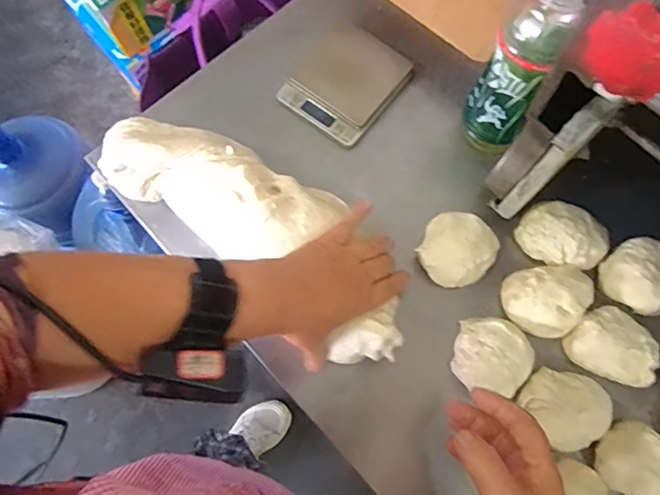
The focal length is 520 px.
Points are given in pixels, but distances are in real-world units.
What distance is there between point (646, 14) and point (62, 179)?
1.080m

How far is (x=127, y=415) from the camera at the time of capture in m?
1.256

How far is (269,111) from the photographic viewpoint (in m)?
0.608

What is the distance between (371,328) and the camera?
0.459 meters

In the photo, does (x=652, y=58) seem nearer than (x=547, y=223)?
Yes

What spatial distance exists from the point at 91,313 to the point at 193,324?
67 mm

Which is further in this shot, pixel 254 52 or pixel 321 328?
pixel 254 52

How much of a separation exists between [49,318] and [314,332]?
200mm

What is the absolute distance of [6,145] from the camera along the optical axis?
1028mm

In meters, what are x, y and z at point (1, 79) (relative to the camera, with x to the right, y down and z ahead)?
(-0.956, -0.490, 1.545)

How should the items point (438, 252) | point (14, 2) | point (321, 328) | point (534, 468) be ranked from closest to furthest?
point (534, 468), point (321, 328), point (438, 252), point (14, 2)

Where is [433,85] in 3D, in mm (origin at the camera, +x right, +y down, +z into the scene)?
(119, -186, 601)

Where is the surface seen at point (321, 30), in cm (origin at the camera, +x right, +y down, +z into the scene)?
(-1.0, -25.3, 61.4)

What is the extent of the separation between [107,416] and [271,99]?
3.234 feet

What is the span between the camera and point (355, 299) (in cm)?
44.8

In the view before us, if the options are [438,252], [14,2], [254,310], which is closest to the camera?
[254,310]

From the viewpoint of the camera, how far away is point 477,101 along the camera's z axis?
523mm

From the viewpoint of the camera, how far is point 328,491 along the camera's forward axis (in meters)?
1.171

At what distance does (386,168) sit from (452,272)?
0.147 meters

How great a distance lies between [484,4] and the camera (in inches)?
21.46

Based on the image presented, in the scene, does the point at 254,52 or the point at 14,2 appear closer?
the point at 254,52

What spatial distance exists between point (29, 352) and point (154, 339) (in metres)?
0.074

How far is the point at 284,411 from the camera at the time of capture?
4.009 ft
